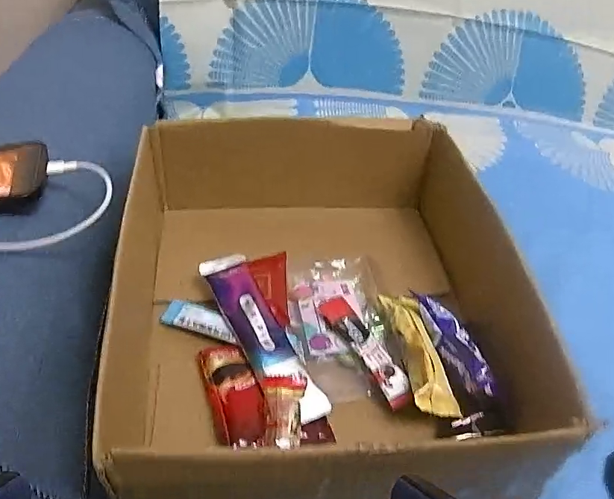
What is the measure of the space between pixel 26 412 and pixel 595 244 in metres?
0.611

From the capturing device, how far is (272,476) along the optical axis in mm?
262

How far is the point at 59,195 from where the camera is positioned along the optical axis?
37.3 centimetres

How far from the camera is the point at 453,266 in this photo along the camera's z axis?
0.488 meters

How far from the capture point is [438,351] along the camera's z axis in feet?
1.316

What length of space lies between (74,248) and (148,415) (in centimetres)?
13.0

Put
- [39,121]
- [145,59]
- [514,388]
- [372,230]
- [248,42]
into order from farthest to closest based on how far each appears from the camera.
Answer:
1. [248,42]
2. [145,59]
3. [372,230]
4. [39,121]
5. [514,388]

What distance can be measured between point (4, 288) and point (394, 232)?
0.365m

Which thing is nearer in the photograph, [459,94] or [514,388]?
[514,388]

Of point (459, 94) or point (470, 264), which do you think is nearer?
point (470, 264)

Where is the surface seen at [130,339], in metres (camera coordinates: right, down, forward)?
(-0.117, 0.058, 0.353)

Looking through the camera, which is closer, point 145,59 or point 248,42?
point 145,59

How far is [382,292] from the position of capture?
48.3 centimetres

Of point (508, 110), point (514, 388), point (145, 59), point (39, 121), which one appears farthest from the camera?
point (508, 110)

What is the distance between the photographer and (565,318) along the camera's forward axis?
0.513 meters

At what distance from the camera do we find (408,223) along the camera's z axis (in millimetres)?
557

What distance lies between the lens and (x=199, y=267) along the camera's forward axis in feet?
1.605

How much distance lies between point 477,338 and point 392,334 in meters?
0.074

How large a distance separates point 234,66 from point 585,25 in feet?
1.728

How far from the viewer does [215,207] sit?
55.5 cm

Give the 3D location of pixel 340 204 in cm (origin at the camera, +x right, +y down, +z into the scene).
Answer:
(3.5, -4.6, 57.1)

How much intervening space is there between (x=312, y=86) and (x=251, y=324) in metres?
0.451

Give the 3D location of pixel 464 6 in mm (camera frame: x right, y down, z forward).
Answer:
(228, -343, 706)
